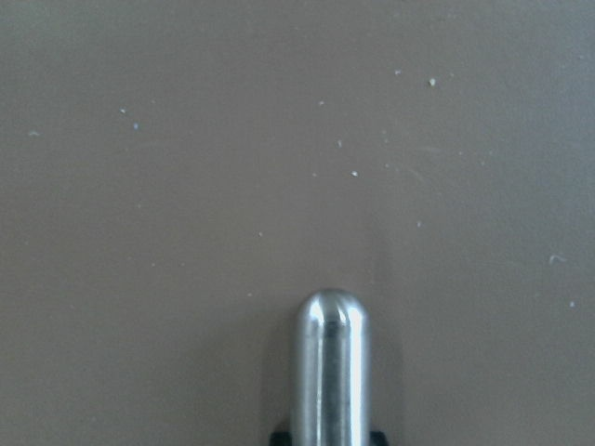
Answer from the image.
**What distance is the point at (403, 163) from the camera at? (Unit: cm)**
14.9

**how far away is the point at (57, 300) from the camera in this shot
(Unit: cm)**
14.7

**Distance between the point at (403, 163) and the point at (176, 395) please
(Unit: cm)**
11.1

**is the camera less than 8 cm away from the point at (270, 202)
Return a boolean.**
false

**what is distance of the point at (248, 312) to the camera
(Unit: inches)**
5.8

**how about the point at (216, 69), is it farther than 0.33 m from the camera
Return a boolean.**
false

